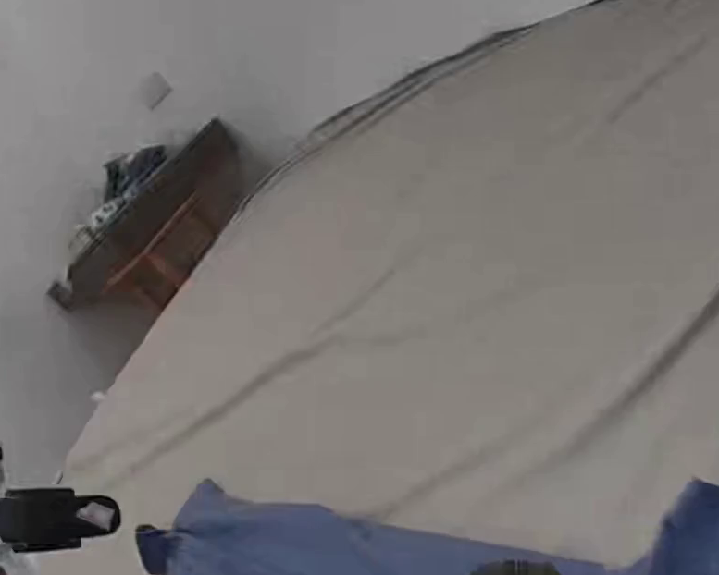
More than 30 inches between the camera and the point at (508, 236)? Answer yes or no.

no

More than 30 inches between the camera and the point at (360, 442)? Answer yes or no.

no

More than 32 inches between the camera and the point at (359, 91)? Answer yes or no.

yes

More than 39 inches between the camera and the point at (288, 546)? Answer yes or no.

no

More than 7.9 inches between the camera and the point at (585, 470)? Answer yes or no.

yes

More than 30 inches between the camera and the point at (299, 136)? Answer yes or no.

yes

